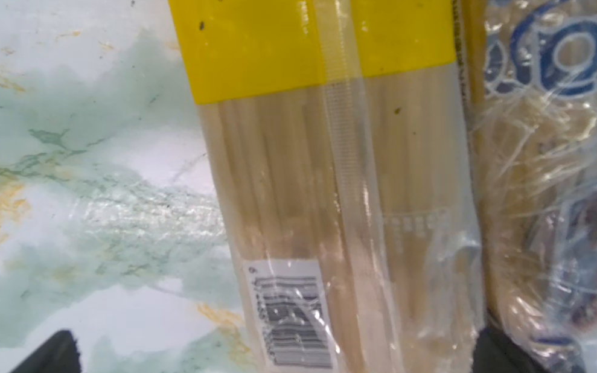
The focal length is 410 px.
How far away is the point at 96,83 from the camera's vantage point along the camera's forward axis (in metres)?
0.135

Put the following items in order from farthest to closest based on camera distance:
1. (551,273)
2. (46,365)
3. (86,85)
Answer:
(86,85), (551,273), (46,365)

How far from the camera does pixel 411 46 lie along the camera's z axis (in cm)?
9.2

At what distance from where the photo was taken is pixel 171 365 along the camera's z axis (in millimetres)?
178

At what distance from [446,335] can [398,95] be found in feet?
0.202

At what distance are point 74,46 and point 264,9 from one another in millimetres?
80

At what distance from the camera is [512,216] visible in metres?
0.109

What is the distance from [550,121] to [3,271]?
19.9 cm

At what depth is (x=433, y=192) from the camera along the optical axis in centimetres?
10.3

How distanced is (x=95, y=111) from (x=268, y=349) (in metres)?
0.096

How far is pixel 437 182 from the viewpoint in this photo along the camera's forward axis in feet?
0.336

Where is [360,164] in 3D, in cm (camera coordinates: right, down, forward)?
(1.5, -0.6, 10.2)

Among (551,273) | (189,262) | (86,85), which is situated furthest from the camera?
(189,262)

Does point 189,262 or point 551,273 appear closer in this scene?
point 551,273

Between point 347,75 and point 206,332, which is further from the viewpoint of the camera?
point 206,332

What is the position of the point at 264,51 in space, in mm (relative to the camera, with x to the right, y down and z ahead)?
(-8, -32, 97)

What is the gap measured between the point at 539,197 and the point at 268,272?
0.238 ft

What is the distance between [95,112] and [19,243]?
0.212 feet

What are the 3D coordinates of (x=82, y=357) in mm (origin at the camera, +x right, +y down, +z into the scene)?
(-93, 67, 178)

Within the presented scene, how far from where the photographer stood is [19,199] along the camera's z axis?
153 mm

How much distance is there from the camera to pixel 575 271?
0.112 metres

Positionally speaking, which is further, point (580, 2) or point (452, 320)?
point (452, 320)

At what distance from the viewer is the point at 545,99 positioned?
0.098 m
